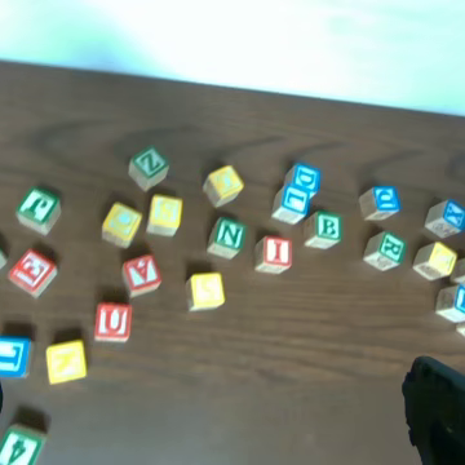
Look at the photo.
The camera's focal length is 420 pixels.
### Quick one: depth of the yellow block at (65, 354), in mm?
It's about 358 millimeters away.

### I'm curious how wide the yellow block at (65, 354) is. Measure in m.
That'd be about 0.031 meters.

